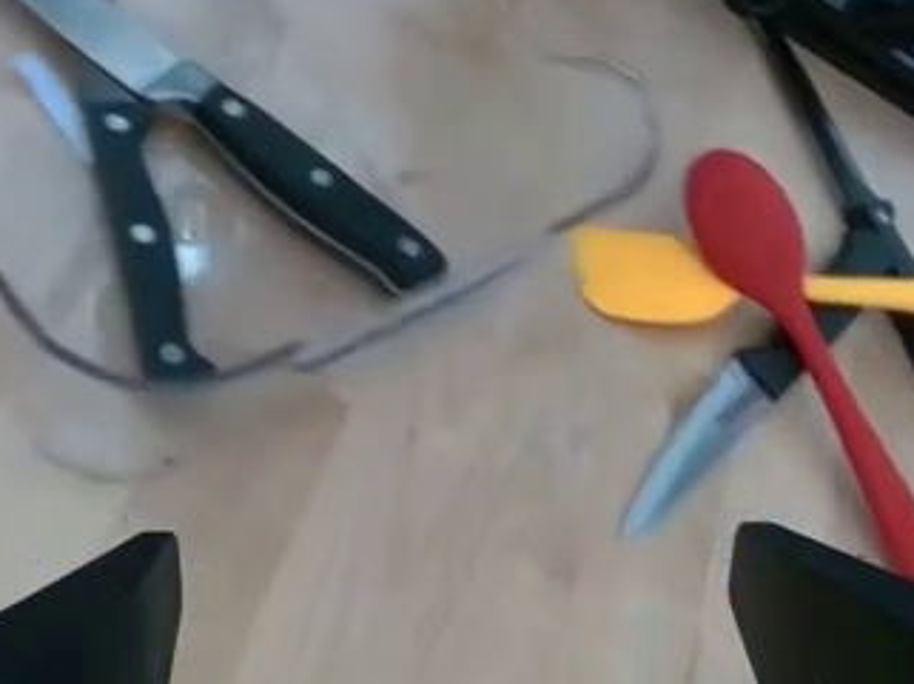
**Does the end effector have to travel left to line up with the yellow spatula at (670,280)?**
No.

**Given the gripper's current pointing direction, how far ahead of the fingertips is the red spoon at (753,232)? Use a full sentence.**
Looking down the gripper's axis, the fingertips are behind the red spoon at (753,232) by 253 millimetres.

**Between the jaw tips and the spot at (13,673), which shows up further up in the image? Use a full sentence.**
The jaw tips are further up in the image.

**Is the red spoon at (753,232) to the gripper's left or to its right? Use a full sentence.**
In this image, the red spoon at (753,232) sits on the gripper's right.

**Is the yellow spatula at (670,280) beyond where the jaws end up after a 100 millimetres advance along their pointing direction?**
Yes.

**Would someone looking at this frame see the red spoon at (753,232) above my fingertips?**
Yes.

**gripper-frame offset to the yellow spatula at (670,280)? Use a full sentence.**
Move the gripper 106 millimetres to the right, 23 millimetres down and 250 millimetres forward.

